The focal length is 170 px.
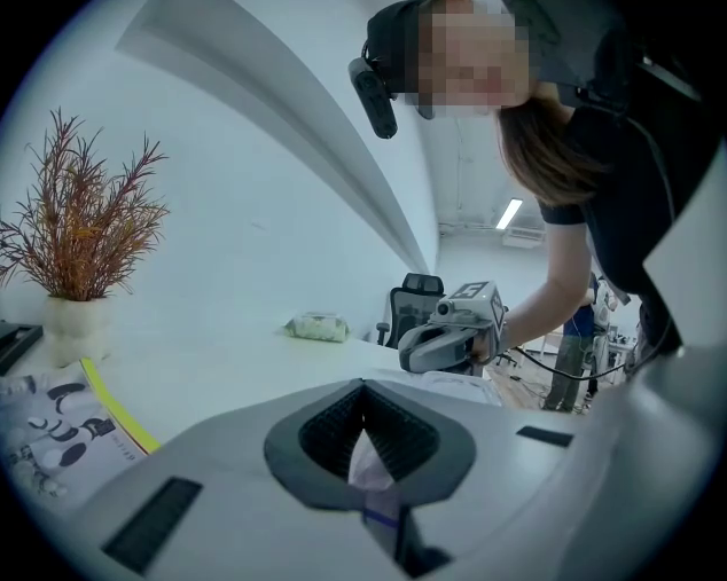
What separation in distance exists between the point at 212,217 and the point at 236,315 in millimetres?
255

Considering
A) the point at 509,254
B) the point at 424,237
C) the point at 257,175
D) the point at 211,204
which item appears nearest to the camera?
the point at 211,204

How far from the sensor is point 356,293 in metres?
0.994

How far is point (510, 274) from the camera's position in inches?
138.35

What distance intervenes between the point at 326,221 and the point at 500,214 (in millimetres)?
4408

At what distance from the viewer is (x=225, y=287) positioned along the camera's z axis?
36.4cm

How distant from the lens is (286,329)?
0.424 metres

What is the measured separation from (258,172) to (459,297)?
1.931 ft

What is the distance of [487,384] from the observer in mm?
133

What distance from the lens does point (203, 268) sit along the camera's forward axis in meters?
0.311

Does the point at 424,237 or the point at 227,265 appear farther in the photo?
the point at 424,237

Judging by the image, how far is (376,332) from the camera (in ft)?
4.466

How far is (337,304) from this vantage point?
2.733 feet

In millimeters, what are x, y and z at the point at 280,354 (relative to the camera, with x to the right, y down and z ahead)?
(-162, 126, 307)

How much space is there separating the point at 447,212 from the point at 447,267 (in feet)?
4.503

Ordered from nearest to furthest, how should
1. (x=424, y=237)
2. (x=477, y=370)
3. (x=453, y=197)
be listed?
(x=477, y=370) < (x=424, y=237) < (x=453, y=197)

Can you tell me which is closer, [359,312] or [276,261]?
[276,261]

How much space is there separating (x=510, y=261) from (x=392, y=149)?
4479mm

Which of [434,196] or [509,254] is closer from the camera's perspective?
[434,196]

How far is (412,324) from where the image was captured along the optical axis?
1426mm

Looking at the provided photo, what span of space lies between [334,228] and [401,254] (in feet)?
4.066

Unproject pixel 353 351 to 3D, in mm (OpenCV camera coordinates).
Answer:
(-24, 149, 409)

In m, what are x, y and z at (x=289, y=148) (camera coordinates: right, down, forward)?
(-0.251, -0.487, 0.467)
